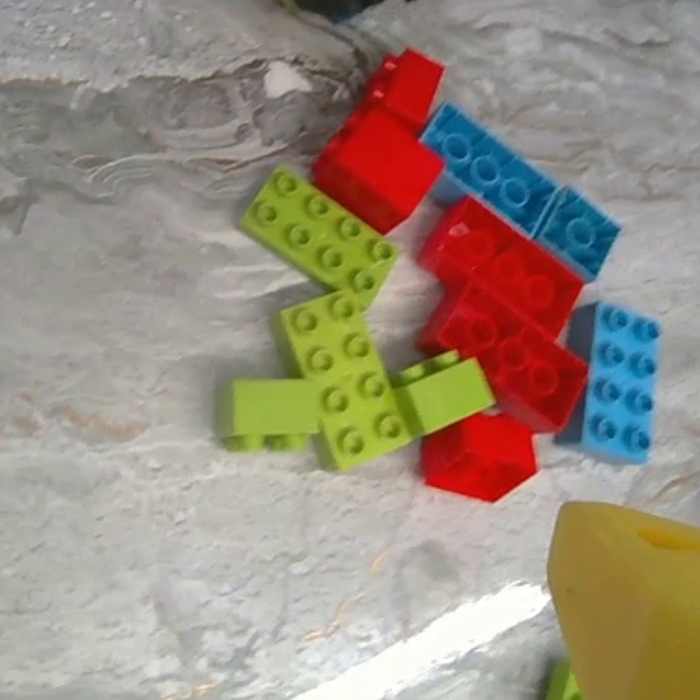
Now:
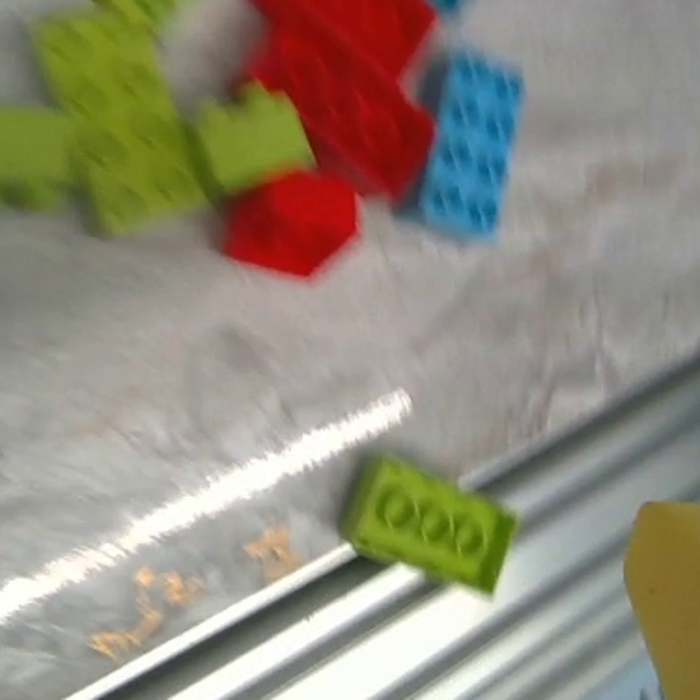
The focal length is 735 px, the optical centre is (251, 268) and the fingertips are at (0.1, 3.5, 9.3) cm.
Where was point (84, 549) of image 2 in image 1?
out of view
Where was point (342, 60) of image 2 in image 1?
[509, 323]
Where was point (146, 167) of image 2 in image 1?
[364, 414]
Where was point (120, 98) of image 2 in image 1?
[343, 361]
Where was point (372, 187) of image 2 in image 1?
[541, 424]
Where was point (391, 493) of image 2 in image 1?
[578, 698]
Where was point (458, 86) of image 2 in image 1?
[603, 335]
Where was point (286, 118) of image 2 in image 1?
[473, 375]
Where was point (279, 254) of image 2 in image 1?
[470, 484]
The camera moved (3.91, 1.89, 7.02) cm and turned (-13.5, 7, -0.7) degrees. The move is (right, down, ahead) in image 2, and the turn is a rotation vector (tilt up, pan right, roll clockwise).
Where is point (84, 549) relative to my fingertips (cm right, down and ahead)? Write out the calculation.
In image 1: out of view, so can't triangulate
Estimated depth ≈ 22.1 cm
Right of the camera = (x - centre x) * depth / focal length = (84 - 251) * 22.1 / 735 = -5.0 cm
Down from the camera = (y - centre y) * depth / focal length = (549 - 268) * 22.1 / 735 = 8.4 cm
From the fingertips = (right, down, depth) - fingertips = (-5.0, 8.4, 22.1) - (0.1, 3.5, 9.3) = (-5.1, 4.9, 12.8) cm
Between the fingers? no
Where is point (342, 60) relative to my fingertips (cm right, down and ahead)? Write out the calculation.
In image 1: (509, 323)
Lens distortion: small
With the camera's turn undone = (509, 323) rotated by (13.5, -7, 0.7) degrees = (414, 152)
Parallax in y = 152 - 60 = 92 px
Pixels from centre = 152 - 268 = -116 px
Depth = (focal length * move down - pixels from centre * move ahead) / parallax = (735 * 1.89 - (-116) * 7.02) / 92 = (1389.15 - (-814.32)) / 92 = 2203.47 / 92 = 24.0 cm
Right of the camera = (x - centre x) * depth / focal length = (342 - 251) * 24.0 / 735 = 3.0 cm
Down from the camera = (y - centre y) * depth / focal length = (60 - 268) * 24.0 / 735 = -6.8 cm
From the fingertips = (right, down, depth) - fingertips = (3.0, -6.8, 24.0) - (0.1, 3.5, 9.3) = (2.9, -10.3, 14.7) cm
Between the fingers? no
